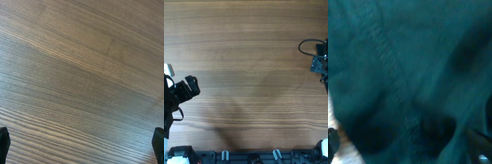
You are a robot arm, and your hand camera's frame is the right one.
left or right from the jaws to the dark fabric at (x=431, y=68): right
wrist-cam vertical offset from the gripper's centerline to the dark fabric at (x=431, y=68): 0.035 m up
